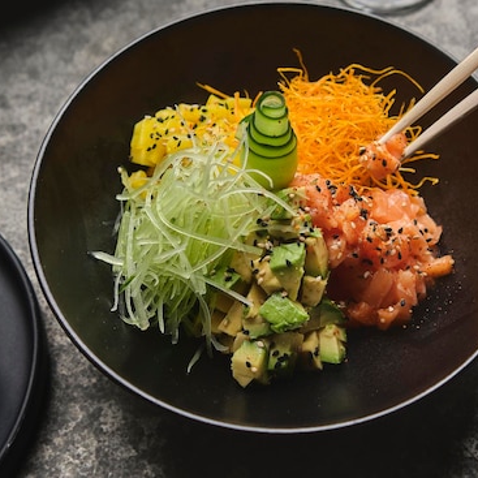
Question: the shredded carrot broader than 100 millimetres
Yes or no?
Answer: No

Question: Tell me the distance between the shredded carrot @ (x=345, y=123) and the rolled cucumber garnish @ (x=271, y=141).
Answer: Approximately 61 millimetres

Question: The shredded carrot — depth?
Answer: Approximately 664 millimetres

